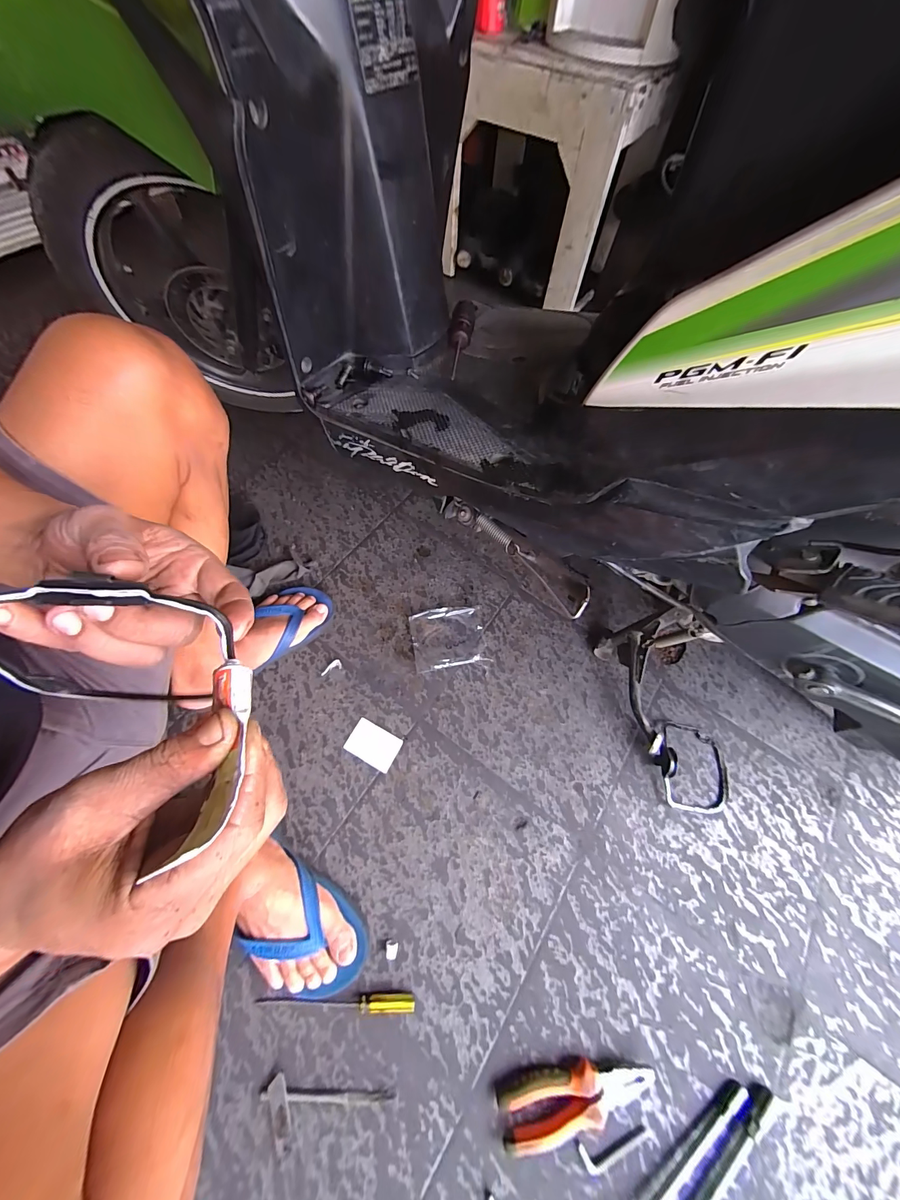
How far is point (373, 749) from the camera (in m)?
0.581
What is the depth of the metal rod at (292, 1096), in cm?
40.9
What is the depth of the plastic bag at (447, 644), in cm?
66.0
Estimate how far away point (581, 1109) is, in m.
0.413
